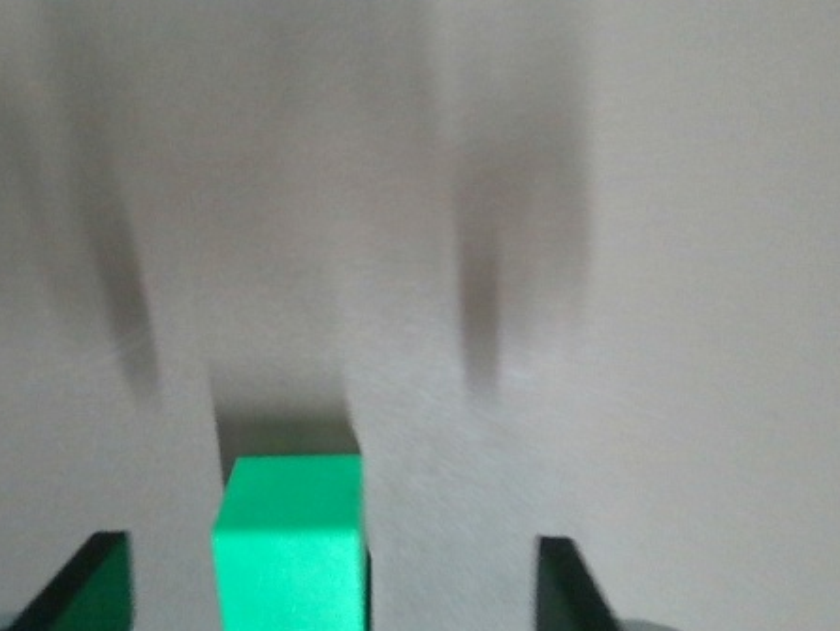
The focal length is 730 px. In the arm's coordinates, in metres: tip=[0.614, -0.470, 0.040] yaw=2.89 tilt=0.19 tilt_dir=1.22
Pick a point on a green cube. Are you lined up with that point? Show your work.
Green cube: pixel (289, 549)
Where the gripper would land: (335, 582)
Error right in the image ≈ -0.010 m
Error up in the image ≈ 0.009 m
Image right, in the arm's axes = (cos(yaw), sin(yaw)) = (cos(2.89), sin(2.89)) = (-0.969, 0.249)
Image up, in the arm's axes = (-sin(yaw), cos(yaw)) = (-0.249, -0.969)
Move = error right * image right + error up * image up = -0.010 * (-0.969, 0.249) + 0.009 * (-0.249, -0.969) = (0.007, -0.011) m
New position = tip + move = (0.614, -0.470) + (0.007, -0.011) = (0.621, -0.481) m
Distance to move = sqrt(0.007^2 + (-0.011)^2) = 0.013 m
Lined up (within 0.02 m)? 0.013 < 0.02, so yes
